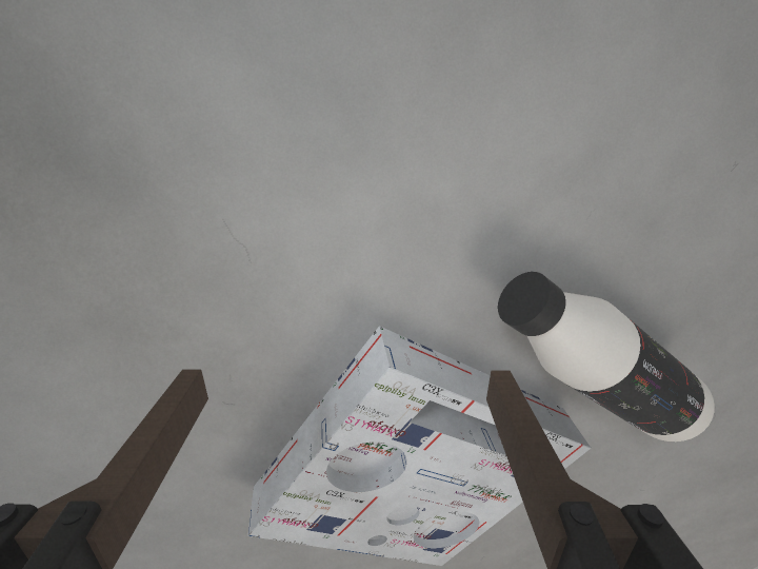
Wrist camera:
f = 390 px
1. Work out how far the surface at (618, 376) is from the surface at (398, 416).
Roughly 115 mm.
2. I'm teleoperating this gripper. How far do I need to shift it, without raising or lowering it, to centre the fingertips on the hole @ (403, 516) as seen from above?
Roughly 181 mm.
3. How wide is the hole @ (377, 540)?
Roughly 15 mm.
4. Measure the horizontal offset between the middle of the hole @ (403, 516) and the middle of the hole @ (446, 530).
Roughly 46 mm.
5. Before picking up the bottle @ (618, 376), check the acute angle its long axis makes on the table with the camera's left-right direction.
Roughly 38°.
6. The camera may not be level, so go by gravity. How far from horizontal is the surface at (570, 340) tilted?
Roughly 21°.
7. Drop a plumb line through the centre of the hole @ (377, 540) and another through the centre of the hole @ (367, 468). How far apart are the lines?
Roughly 89 mm.
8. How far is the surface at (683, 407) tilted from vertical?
Roughly 72°.
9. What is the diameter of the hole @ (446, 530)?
Roughly 51 mm.
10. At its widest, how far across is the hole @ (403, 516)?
Roughly 23 mm.
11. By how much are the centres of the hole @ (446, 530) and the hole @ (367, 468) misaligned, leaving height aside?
Roughly 108 mm.
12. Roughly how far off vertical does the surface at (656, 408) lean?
Roughly 86°.
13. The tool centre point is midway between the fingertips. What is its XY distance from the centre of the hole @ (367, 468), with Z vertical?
Roughly 117 mm.
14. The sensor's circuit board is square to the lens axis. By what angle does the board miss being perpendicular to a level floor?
Roughly 57°.
